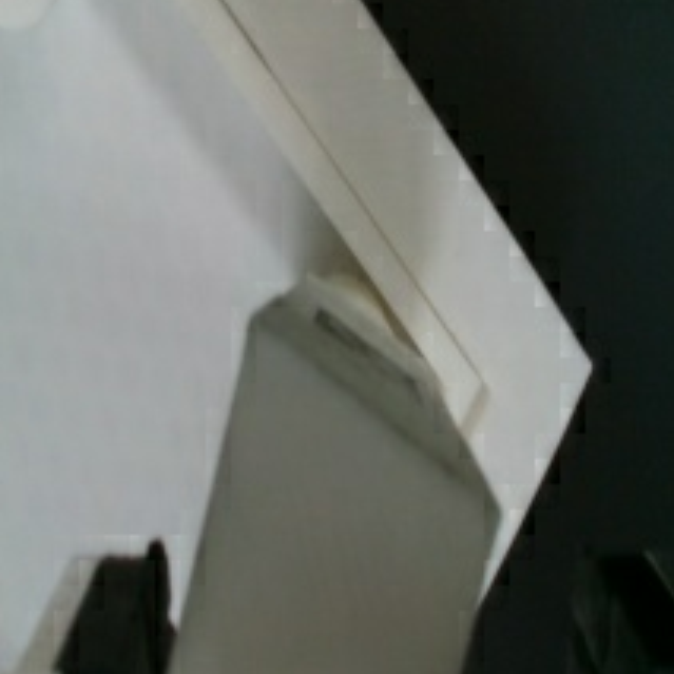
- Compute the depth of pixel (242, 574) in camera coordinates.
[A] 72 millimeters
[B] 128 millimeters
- A
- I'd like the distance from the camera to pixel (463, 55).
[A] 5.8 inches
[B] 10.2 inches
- A
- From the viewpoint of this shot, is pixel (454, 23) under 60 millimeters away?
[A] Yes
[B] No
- B
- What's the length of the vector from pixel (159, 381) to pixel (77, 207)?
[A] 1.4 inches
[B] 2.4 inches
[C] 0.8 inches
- A
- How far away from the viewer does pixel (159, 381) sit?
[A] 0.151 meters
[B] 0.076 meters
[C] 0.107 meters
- A
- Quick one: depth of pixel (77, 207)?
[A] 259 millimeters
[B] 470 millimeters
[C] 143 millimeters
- C
